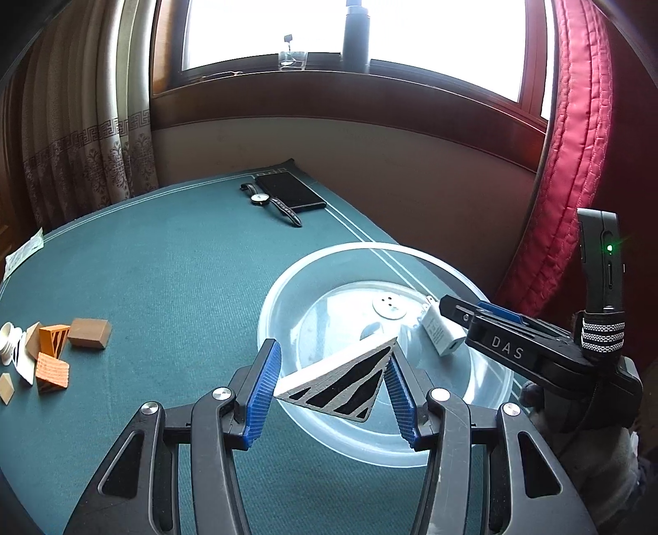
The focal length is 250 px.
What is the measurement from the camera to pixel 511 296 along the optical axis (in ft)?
1.532

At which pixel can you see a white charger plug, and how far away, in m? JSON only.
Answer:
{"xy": [439, 333], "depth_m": 0.209}

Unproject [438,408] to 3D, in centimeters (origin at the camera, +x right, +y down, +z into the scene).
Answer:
(3.5, 4.2, 6.9)

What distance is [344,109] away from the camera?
0.453 m

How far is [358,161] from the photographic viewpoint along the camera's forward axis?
0.526 meters

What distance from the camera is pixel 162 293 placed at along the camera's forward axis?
23.4 cm

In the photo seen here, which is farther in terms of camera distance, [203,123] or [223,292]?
[203,123]

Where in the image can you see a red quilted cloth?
(574, 165)

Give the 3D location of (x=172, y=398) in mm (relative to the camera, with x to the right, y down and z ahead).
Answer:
(-125, 95, 156)

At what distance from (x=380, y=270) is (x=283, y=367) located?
16.2 cm

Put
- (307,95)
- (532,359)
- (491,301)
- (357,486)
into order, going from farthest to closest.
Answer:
(491,301)
(307,95)
(357,486)
(532,359)

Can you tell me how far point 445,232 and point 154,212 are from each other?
0.649 meters

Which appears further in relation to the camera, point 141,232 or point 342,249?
point 141,232

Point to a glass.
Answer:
(293, 61)

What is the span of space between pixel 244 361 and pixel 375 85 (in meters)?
0.542

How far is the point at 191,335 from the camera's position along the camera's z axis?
0.669 feet

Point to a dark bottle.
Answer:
[355,36]

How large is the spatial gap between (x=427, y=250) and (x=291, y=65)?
0.576m

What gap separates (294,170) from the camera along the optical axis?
0.521 m

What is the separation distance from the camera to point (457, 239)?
59.6cm

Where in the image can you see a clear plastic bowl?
[329, 263]

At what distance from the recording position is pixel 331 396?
0.319 ft

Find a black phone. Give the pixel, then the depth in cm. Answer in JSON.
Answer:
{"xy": [289, 189], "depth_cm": 42.7}
